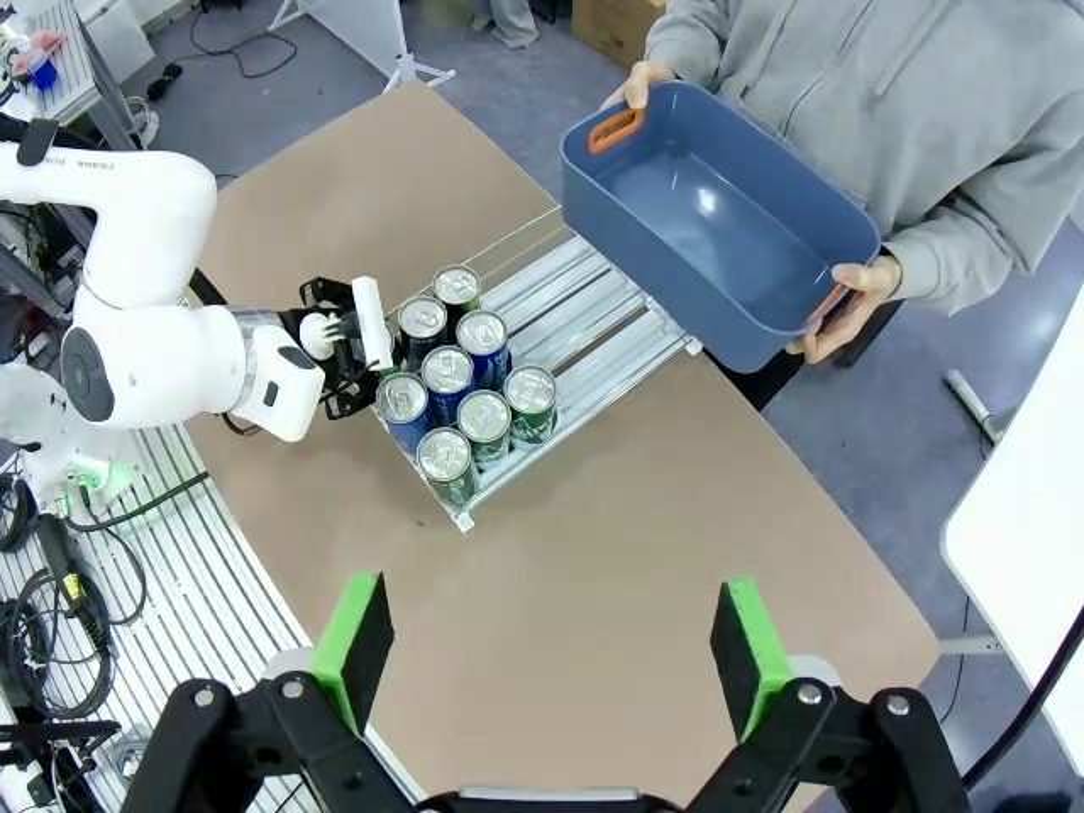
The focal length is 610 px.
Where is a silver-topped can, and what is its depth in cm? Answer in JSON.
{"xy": [446, 461], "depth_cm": 56.2}
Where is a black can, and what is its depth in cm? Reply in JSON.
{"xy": [424, 317], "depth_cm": 62.5}
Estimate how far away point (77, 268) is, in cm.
156.1
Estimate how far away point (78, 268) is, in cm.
156.2
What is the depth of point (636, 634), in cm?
65.2
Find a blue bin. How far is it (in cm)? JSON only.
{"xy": [695, 202], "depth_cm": 60.7}
